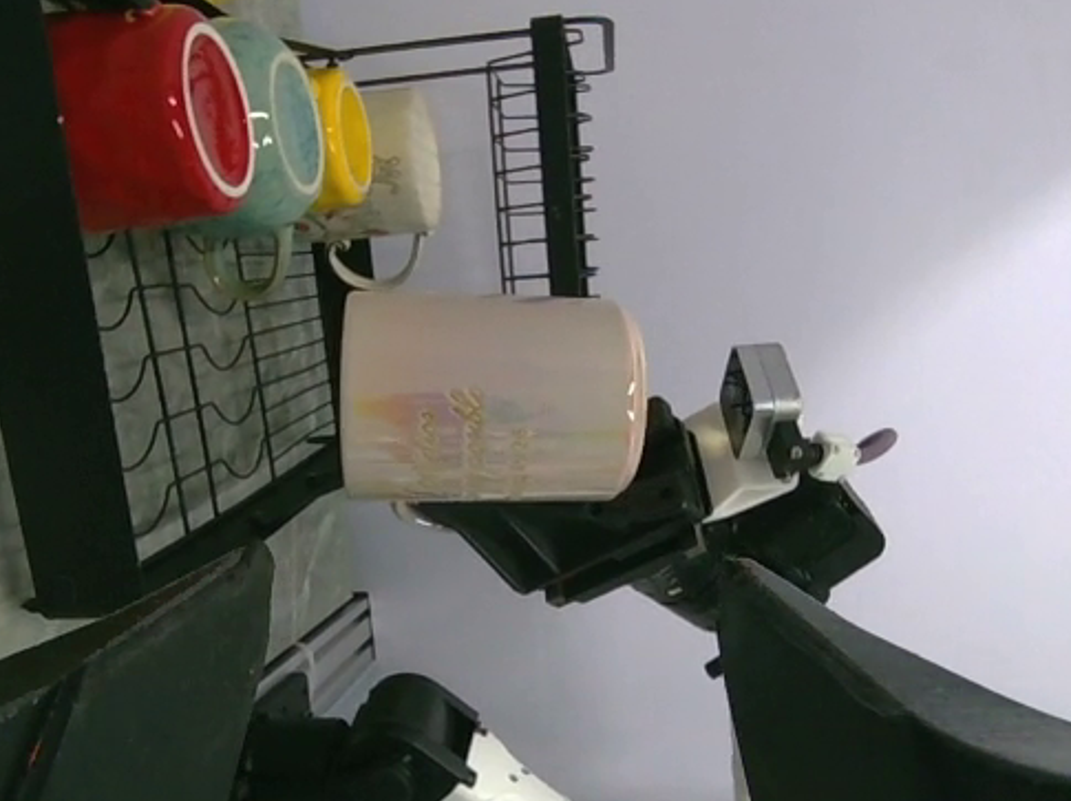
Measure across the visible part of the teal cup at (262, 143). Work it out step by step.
Actual size ≈ 14.4 cm
Edges: (244, 299), (275, 36)
Size in pixels = sqrt((275 - 244)^2 + (299 - 36)^2) = 265 px
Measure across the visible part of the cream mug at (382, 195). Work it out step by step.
Actual size ≈ 15.2 cm
Edges: (340, 278), (427, 107)
Size in pixels = sqrt((427 - 340)^2 + (278 - 107)^2) = 192 px
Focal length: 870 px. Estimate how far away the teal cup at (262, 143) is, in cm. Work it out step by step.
Depth = focal length * actual size / size in pixels = 870 * 14.4 / 265 = 47.3 cm
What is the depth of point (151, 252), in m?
0.470
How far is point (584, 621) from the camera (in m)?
0.854
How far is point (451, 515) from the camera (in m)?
0.405
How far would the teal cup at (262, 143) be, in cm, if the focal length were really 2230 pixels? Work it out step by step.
Depth = focal length * actual size / size in pixels = 2230 * 14.4 / 265 = 121.2 cm
